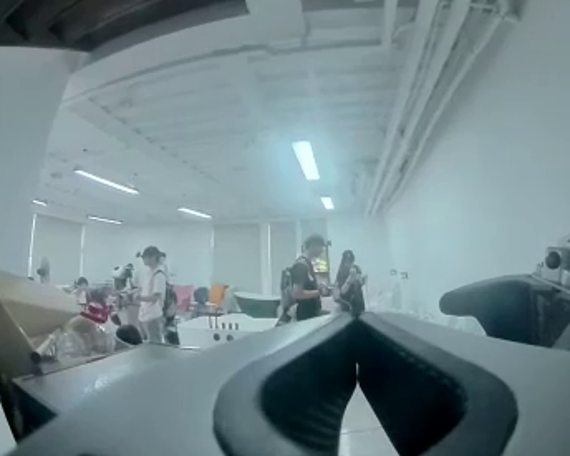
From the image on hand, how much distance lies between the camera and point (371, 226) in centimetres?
457.2

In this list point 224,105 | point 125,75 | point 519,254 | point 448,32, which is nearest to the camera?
point 448,32

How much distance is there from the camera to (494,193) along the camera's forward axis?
3.956 ft

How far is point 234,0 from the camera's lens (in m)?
1.06

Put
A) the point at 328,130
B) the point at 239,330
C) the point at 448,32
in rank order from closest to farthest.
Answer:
the point at 448,32
the point at 328,130
the point at 239,330

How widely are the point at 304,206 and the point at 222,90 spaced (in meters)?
2.92

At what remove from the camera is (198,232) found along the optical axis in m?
5.35

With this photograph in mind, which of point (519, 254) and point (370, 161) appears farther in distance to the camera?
point (370, 161)

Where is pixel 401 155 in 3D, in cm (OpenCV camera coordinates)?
(125.0, -79.0, 242.6)

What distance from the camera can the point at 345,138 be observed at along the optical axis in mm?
2722

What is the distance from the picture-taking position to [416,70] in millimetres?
1199

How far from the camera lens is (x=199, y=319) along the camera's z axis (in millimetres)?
3600

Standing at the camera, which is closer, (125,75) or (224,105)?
(125,75)

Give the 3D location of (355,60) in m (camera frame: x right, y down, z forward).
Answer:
(0.468, -1.227, 1.532)

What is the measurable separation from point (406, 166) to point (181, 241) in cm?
467.1

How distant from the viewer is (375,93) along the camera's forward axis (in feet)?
6.15

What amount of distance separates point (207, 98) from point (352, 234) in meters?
3.47

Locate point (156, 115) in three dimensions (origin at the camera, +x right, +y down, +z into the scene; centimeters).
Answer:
(-136.4, -110.6, 238.7)

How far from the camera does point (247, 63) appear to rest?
5.460 ft

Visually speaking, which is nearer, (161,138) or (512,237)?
(512,237)

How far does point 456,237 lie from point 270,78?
6.844 ft

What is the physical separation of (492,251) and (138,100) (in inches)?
125.01

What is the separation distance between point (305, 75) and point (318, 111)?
0.45 meters
